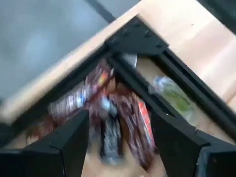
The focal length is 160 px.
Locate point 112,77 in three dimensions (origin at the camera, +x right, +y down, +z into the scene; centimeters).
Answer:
(-0.7, -1.3, 19.0)

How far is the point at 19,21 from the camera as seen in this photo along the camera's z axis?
1.131 metres

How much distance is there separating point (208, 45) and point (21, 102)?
263mm

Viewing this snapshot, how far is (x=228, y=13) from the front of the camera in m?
0.270

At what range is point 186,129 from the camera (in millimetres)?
76

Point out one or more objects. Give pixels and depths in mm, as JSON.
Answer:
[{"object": "candy", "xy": [112, 110], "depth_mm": 182}]

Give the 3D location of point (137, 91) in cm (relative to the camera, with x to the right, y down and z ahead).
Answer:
(2.2, 0.3, 19.3)

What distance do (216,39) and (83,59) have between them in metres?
0.200

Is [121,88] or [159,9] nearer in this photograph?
[121,88]

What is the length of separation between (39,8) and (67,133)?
140.8 centimetres

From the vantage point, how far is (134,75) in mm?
200

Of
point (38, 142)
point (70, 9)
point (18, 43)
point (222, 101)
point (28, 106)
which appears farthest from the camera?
point (70, 9)

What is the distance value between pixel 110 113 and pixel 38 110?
0.270 feet

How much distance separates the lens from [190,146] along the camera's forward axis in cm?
6.6

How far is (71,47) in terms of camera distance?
1144 mm

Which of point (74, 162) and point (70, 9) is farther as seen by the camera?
point (70, 9)

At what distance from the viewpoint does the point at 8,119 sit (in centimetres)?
16.4

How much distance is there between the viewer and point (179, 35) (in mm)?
233
